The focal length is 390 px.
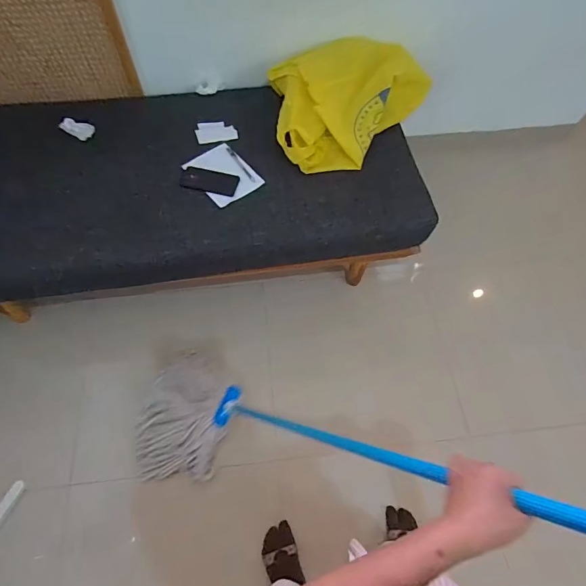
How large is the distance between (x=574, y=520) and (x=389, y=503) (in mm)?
880

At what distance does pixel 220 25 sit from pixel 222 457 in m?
1.395

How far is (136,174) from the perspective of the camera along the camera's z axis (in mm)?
1209

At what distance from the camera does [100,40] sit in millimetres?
1199

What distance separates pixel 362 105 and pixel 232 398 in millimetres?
979

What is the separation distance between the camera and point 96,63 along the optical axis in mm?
1243

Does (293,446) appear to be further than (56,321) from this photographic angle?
No

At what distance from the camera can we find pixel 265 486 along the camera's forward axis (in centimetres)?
115.3

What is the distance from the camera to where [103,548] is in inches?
46.83

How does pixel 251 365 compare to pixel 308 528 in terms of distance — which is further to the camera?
pixel 251 365

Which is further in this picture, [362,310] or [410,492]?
[362,310]

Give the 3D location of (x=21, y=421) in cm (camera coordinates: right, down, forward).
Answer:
(-87.8, 41.7, 126.7)

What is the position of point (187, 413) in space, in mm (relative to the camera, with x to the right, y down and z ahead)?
(-324, 367, 1196)

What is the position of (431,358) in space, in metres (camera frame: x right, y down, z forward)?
(0.497, 0.235, 1.406)

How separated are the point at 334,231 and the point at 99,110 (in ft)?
2.907

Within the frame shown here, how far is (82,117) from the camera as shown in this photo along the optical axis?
1.262 metres

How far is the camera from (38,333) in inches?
52.56

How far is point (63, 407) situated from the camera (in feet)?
4.278

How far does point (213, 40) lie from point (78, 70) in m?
0.446

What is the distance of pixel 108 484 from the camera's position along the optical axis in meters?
1.251

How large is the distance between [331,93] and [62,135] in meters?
0.845
